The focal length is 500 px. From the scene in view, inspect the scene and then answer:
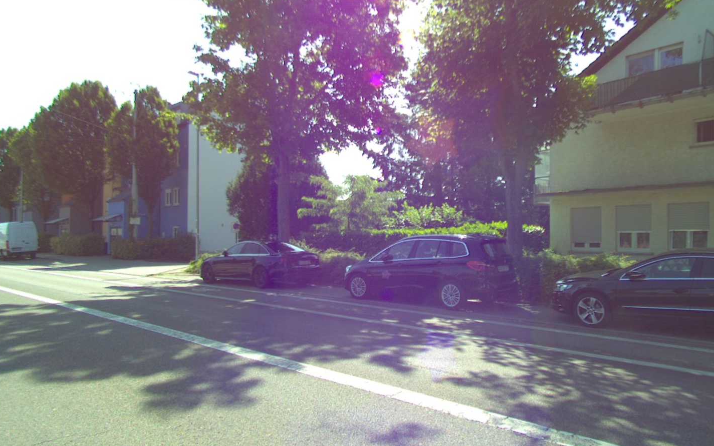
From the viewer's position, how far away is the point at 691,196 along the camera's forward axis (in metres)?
16.3

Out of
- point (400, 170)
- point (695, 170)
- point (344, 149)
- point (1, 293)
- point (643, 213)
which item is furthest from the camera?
point (400, 170)

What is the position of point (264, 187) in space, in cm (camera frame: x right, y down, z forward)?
(-459, -172, 2523)

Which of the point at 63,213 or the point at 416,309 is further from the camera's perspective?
the point at 63,213

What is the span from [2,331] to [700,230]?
18809 millimetres

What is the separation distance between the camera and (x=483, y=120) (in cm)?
1228

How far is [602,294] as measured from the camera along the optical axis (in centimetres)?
853

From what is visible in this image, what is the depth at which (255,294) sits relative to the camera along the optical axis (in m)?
14.1

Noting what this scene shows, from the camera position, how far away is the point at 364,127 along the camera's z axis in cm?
1979

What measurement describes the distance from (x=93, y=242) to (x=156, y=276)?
2045 centimetres

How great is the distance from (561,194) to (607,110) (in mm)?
3306

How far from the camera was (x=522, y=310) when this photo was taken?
1065 cm

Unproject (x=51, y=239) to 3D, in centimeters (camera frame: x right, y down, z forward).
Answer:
(-2753, 147, 4642)

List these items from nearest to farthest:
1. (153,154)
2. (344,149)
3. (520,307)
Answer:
(520,307)
(344,149)
(153,154)

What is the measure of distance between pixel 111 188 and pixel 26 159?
353 inches

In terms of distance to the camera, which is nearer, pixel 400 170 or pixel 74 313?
pixel 74 313

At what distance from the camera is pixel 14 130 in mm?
55991

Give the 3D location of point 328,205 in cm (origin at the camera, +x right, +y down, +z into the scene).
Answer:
(-128, -76, 2289)

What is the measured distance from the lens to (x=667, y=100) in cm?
1587

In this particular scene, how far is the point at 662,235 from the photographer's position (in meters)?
17.0

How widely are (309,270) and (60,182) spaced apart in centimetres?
3111

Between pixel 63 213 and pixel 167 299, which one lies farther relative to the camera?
pixel 63 213

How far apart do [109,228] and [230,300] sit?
30.0 m
